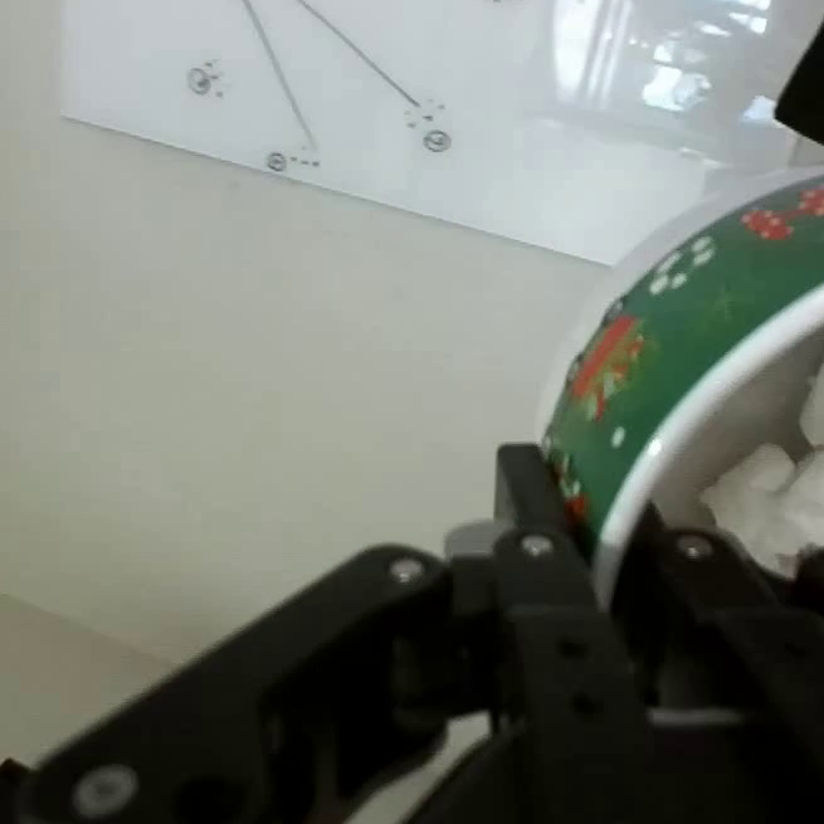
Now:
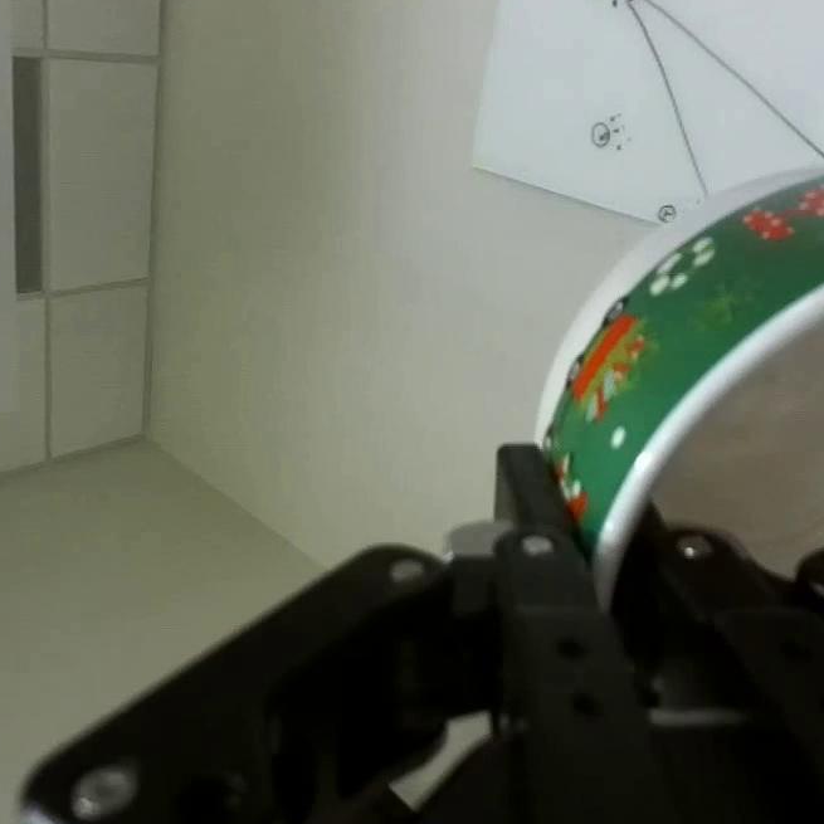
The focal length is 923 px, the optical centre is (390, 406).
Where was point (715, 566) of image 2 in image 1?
on the gripper
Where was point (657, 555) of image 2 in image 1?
on the gripper
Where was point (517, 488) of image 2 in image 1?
on the gripper
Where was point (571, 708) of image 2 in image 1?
on the gripper
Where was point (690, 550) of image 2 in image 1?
on the gripper
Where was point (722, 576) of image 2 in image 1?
on the gripper
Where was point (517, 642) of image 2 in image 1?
on the gripper
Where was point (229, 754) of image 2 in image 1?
on the gripper
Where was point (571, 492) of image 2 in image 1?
on the gripper
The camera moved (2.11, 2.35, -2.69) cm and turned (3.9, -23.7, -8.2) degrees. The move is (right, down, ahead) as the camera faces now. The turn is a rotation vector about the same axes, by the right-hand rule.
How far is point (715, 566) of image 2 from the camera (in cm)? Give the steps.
Match in image 1: it moves with the camera, so can't triangulate
Depth ≈ 12.3 cm
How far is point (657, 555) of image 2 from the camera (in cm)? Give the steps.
Match in image 1: it moves with the camera, so can't triangulate
Depth ≈ 12.6 cm
